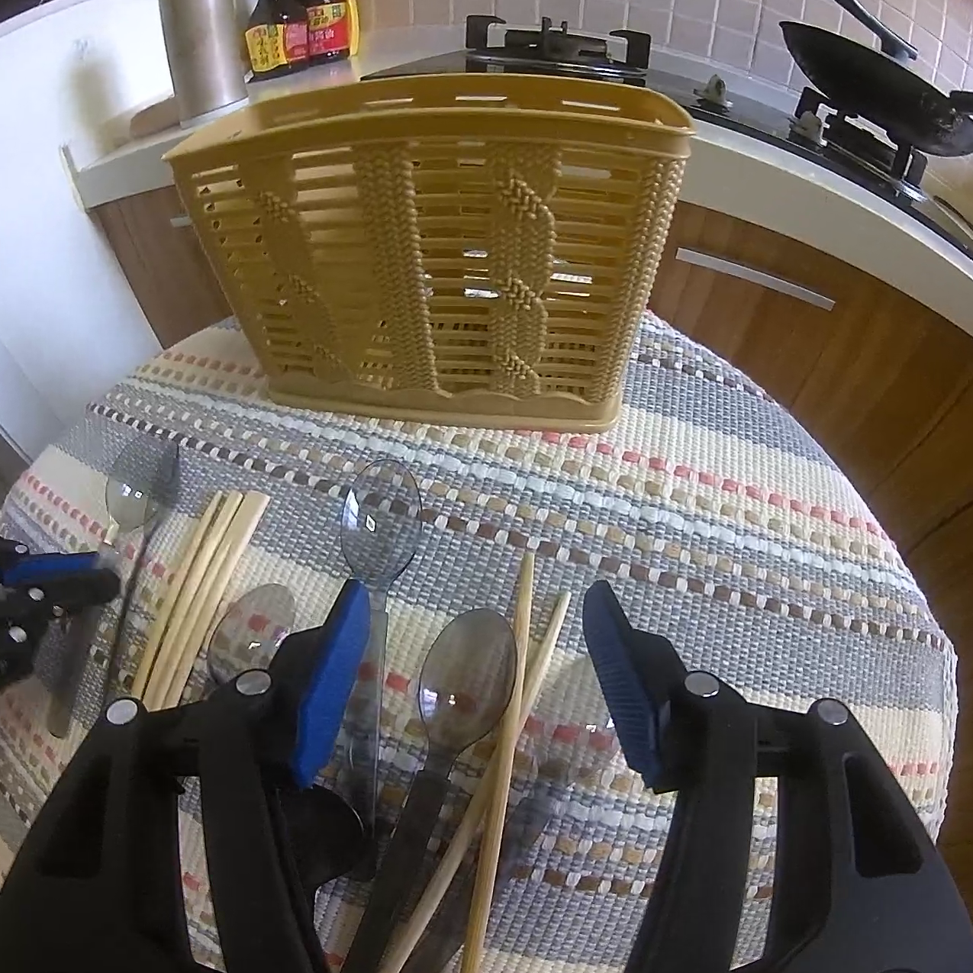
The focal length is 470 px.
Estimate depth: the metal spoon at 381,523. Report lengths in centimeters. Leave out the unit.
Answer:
19.4
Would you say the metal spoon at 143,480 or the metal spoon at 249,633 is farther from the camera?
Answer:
metal spoon at 143,480
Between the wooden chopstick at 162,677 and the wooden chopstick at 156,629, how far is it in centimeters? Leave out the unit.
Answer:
2.2
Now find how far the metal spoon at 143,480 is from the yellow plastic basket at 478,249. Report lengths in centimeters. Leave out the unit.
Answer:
20.9
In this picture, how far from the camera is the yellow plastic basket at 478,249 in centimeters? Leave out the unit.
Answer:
14.0
